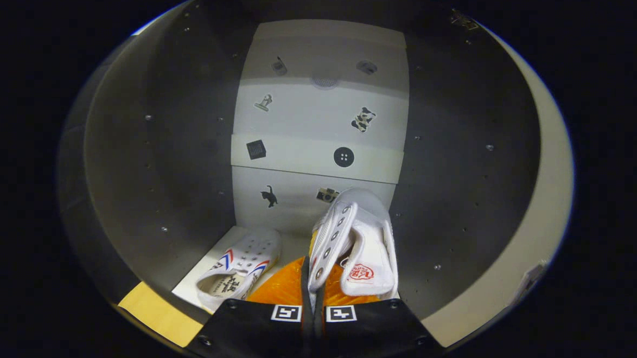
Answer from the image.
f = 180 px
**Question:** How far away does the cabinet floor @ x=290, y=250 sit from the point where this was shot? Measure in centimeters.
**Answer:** I'd say 32.6 centimeters.

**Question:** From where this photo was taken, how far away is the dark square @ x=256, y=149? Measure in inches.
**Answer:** That's 13.3 inches.

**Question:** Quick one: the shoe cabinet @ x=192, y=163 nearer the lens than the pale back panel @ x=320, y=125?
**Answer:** yes

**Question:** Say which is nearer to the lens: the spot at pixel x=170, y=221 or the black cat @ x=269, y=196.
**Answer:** The spot at pixel x=170, y=221, it seems.

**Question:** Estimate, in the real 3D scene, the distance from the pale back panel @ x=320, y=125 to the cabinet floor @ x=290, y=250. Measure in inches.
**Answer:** They're about 11.2 inches apart.

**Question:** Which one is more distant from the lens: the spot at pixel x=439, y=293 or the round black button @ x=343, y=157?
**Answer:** The round black button @ x=343, y=157.

